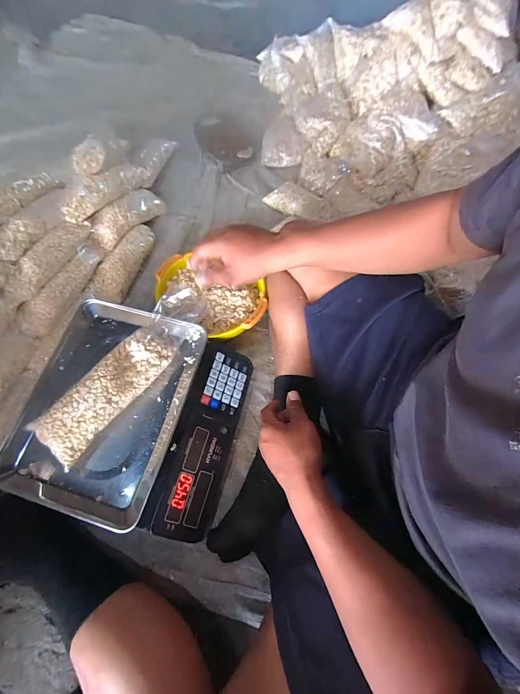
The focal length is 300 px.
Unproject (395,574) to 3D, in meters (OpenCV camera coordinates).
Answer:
(0.138, 0.237, 0.298)

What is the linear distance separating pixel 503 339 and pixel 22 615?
0.686m

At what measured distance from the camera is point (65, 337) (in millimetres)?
484

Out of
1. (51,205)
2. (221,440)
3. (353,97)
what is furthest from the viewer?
(353,97)

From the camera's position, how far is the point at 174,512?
406mm

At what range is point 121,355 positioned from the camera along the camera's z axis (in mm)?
446

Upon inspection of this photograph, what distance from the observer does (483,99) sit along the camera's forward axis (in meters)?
0.779

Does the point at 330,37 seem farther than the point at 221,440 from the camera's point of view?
Yes

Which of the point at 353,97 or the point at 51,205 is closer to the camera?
the point at 51,205

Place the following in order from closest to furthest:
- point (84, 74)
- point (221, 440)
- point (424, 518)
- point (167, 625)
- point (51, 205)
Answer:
point (424, 518), point (167, 625), point (221, 440), point (51, 205), point (84, 74)

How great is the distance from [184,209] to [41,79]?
0.874m

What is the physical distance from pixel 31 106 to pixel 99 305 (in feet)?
3.614

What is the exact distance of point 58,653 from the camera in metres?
0.357

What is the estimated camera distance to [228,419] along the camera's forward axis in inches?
19.82

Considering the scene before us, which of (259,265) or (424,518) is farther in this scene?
(259,265)

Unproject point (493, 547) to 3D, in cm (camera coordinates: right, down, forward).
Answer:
(14.4, 12.7, 18.9)

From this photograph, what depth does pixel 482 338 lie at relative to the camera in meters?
0.256

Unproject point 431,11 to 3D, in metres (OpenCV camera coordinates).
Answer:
(0.361, -0.716, 0.778)

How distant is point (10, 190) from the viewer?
0.573 m

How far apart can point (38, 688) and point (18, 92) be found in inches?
63.62

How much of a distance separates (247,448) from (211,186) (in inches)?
28.21

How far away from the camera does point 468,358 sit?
0.268 metres

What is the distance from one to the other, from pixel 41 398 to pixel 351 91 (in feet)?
3.466
